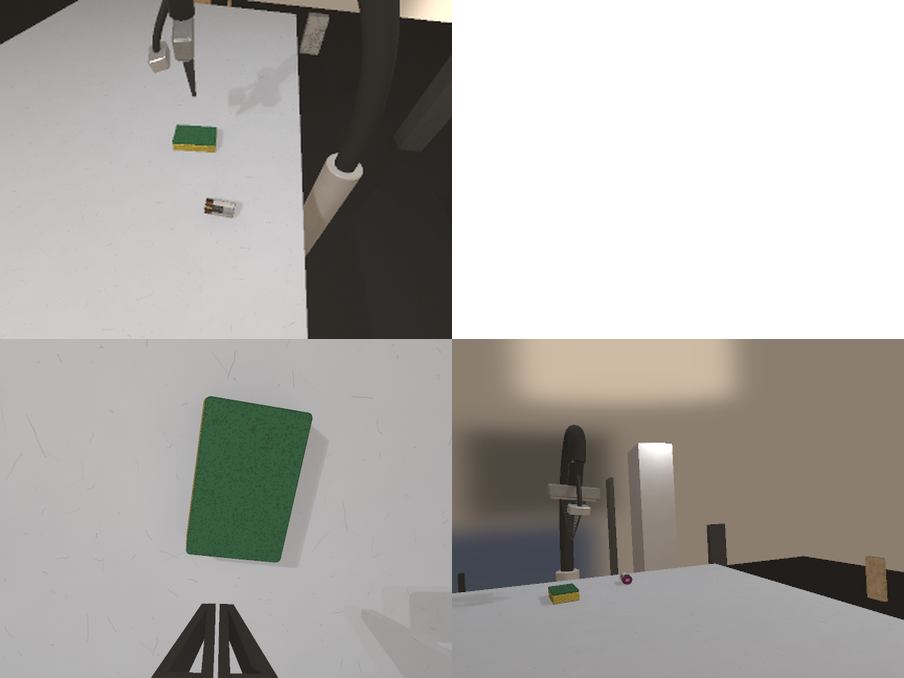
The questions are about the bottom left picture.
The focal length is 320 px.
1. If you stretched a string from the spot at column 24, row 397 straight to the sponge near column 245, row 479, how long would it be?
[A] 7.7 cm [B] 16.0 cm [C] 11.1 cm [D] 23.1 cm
B
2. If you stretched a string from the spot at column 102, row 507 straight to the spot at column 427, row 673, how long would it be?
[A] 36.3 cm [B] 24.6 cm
A
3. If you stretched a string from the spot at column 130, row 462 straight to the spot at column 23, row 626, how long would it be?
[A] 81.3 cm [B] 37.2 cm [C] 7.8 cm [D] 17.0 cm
D
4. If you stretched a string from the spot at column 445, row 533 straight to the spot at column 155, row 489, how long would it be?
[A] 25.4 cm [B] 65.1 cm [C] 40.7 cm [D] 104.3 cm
A
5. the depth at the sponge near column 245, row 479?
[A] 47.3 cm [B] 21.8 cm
B
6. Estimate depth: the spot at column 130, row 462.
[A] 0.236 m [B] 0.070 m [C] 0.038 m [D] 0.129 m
A
